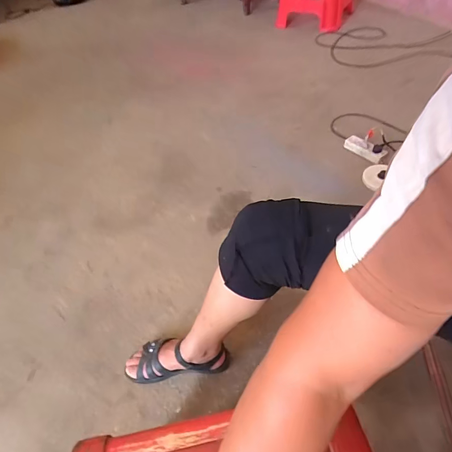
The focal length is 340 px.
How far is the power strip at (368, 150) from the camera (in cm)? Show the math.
Edge pixels: (345, 139), (383, 157)
Actual size ≈ 14.4 cm
Apparent size = √((383 − 345)² + (157 − 139)²) = 42 px
Depth = focal length × actual size ÷ apparent size = 340 × 14.4 ÷ 42 = 116.6 cm
